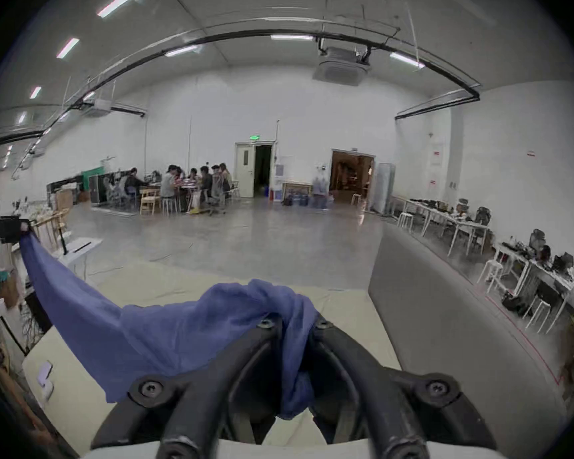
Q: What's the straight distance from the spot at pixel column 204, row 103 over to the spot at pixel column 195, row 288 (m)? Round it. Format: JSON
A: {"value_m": 7.5}
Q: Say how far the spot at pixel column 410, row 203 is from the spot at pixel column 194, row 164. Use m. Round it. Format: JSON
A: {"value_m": 7.8}
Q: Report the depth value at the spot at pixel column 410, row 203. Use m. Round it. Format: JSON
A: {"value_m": 5.0}
